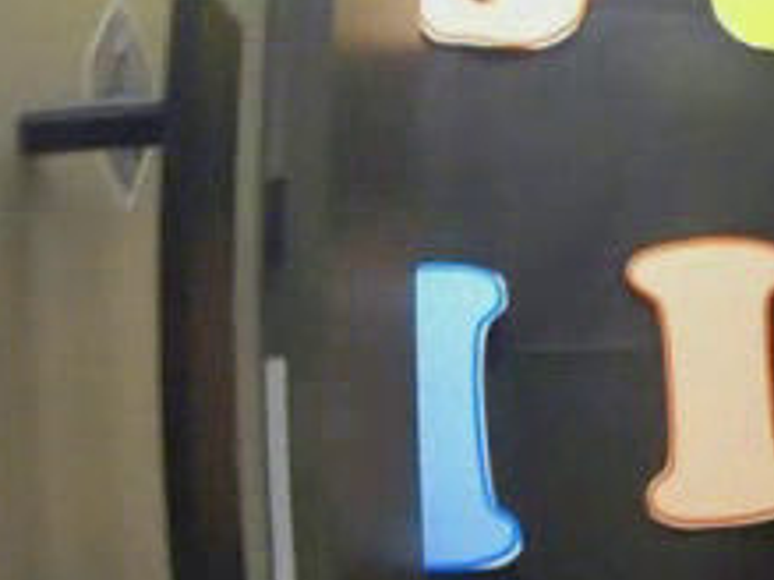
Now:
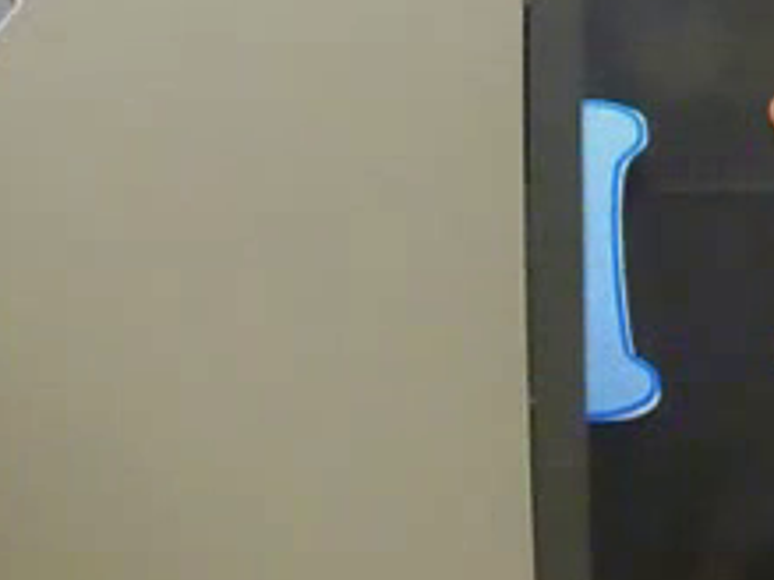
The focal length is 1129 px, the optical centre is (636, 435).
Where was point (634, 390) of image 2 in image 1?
[494, 541]
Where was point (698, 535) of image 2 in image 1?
out of view
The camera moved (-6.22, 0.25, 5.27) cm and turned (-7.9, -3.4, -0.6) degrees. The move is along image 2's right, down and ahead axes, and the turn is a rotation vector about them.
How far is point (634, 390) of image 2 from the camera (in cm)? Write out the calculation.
Match in image 1: (494, 541)
Lens distortion: too large to triangulate
Depth by eye ≈ 90.9 cm
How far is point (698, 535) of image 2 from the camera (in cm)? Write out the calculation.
Match in image 1: out of view, so can't triangulate
Depth by eye ≈ 94.9 cm
